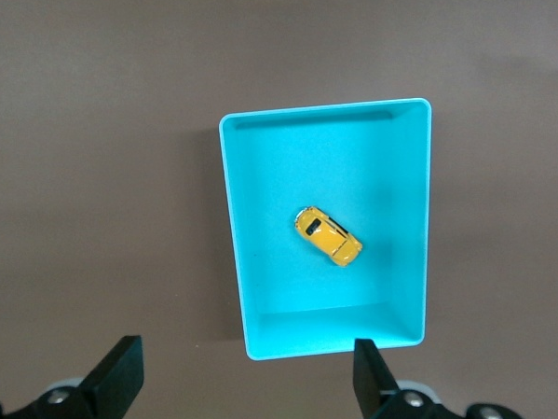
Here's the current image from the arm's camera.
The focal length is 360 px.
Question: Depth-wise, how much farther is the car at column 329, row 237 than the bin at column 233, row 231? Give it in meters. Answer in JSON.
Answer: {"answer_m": 0.077}

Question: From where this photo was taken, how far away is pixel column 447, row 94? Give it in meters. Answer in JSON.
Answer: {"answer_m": 0.502}

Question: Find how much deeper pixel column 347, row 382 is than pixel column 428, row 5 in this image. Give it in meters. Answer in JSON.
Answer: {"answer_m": 0.135}

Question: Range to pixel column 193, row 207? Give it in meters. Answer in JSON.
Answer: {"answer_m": 0.526}

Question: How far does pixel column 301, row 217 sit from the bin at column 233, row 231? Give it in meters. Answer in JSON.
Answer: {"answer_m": 0.123}

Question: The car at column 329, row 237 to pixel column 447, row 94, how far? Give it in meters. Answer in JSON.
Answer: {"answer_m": 0.257}

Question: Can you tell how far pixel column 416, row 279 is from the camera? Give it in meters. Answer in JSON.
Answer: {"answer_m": 0.474}

